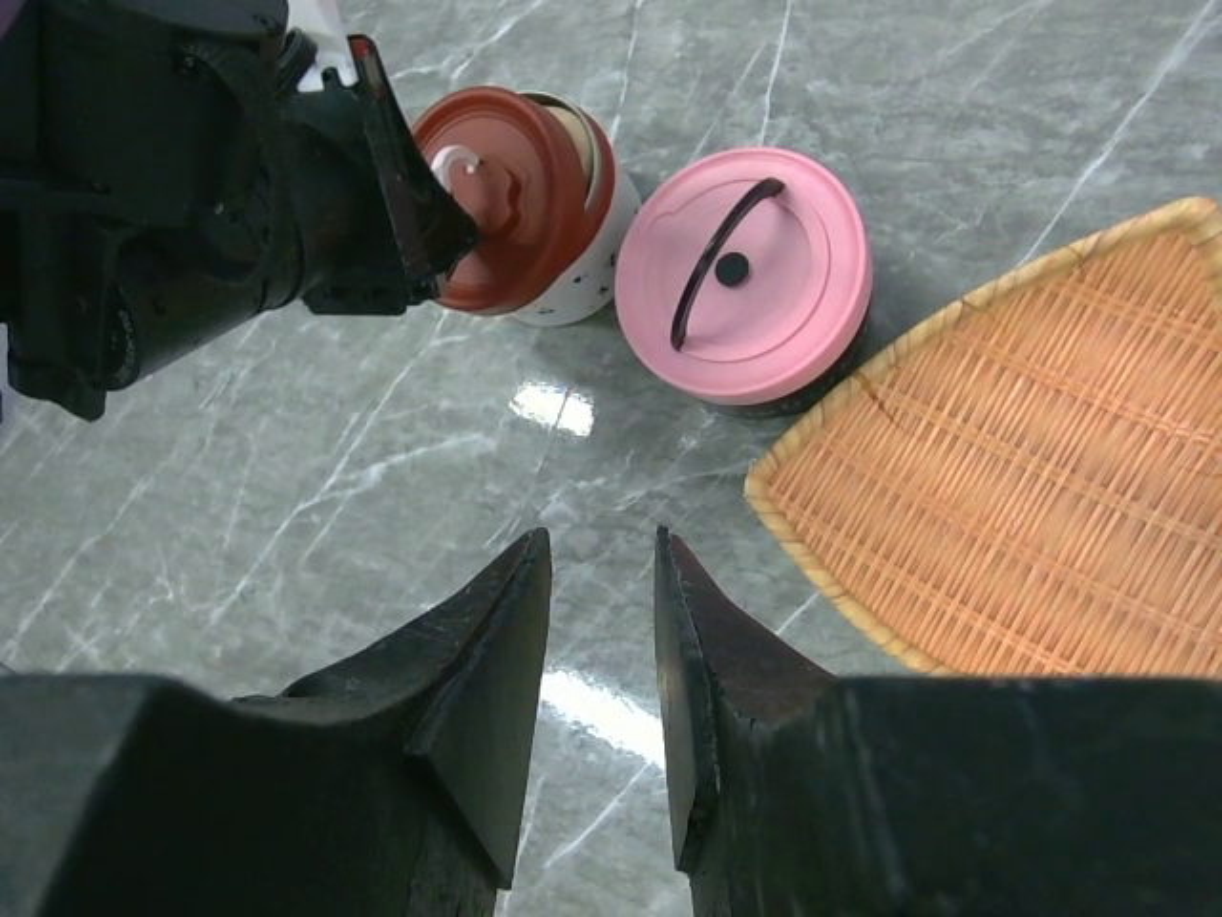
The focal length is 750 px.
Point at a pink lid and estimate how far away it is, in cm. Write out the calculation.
Pixel: (778, 300)
Edges: (744, 149), (744, 404)
Apparent size = 404 − 149 = 255 px
Real size ≈ 12.3 cm
Depth = focal length × real size ÷ apparent size = 750 × 12.3 ÷ 255 = 36.2 cm
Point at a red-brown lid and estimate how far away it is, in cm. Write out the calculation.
Pixel: (524, 195)
Edges: (488, 89), (524, 304)
Apparent size = √((524 − 488)² + (304 − 89)²) = 218 px
Real size ≈ 10.7 cm
Depth = focal length × real size ÷ apparent size = 750 × 10.7 ÷ 218 = 36.8 cm
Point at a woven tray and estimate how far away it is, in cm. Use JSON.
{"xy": [999, 497], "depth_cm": 36.0}
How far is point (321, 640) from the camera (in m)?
0.490
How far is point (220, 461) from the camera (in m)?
0.551
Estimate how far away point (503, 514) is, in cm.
46.0
